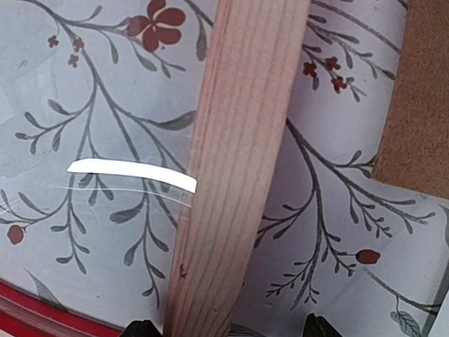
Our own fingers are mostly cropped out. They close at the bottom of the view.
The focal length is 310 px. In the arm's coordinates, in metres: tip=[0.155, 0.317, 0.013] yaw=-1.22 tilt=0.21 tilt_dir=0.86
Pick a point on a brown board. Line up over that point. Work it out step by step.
Brown board: pixel (433, 138)
Where the gripper would land: (227, 334)
Offset right in the picture ≈ 0.060 m
Offset up in the picture ≈ 0.065 m
Picture right, in the arm's axes = (cos(yaw), sin(yaw)) = (cos(-1.22), sin(-1.22)) = (0.344, -0.939)
Picture up, in the arm's axes = (-sin(yaw), cos(yaw)) = (0.939, 0.344)
Move = offset right × picture right + offset up × picture up = 0.060 × (0.344, -0.939) + 0.065 × (0.939, 0.344) = (0.082, -0.034) m
Goal = tip + move = (0.155, 0.317) + (0.082, -0.034) = (0.237, 0.283) m
Distance to move = √(0.082² + (-0.034)²) = 0.089 m
Lined up before moving (within 0.02 m)? 0.089 ≥ 0.02, so no
